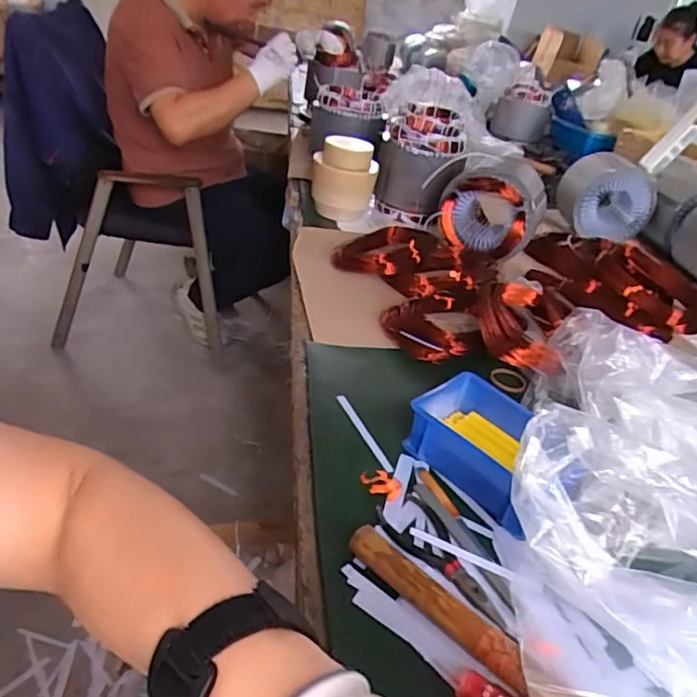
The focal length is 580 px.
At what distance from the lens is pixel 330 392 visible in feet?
2.039

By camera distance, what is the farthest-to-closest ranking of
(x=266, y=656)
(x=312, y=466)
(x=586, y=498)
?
(x=312, y=466) → (x=586, y=498) → (x=266, y=656)

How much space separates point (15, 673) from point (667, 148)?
1670mm

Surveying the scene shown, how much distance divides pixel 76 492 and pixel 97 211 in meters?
1.657

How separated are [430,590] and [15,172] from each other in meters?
1.759

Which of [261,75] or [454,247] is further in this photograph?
[261,75]

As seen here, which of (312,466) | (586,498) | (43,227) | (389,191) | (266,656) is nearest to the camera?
(266,656)

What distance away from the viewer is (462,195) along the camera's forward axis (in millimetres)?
969

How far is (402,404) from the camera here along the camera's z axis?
0.622m

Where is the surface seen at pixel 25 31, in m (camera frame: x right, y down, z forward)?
(-0.855, -0.838, 1.528)

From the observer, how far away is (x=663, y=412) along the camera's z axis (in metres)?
0.504

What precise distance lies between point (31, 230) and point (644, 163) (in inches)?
64.36

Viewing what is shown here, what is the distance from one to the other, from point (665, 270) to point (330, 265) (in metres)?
0.574

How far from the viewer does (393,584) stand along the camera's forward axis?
0.420m

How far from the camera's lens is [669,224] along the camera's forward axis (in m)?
1.189

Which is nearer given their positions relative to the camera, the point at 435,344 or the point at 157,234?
the point at 435,344

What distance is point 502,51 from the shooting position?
222.1cm

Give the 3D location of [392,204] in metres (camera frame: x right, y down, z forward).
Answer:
(0.086, -0.283, 1.136)

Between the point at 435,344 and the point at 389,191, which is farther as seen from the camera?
the point at 389,191

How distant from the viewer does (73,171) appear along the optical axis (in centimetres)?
178.8

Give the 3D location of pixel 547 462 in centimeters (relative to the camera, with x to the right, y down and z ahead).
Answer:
(15.0, 8.6, 43.7)

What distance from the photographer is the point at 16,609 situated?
1.162m

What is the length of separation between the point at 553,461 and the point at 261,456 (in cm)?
130.1
